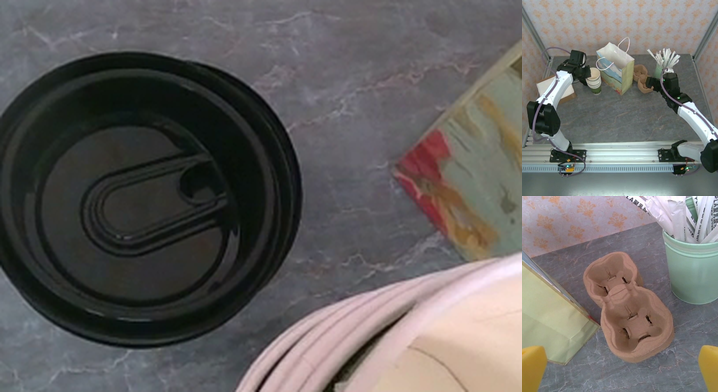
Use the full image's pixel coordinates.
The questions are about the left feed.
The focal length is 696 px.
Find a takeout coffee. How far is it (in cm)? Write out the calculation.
Location: (140, 196)
Endpoints: (30, 84), (247, 303)
Span in pixels = sqrt((247 - 30)**2 + (303 - 84)**2) = 308 px
Actual span ~ 9.1 cm
Depth = focal length * actual span / span in pixels = 696 * 9.1 / 308 = 20.6 cm
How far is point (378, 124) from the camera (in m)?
0.299
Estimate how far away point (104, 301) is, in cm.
20.5
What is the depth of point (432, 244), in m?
0.295
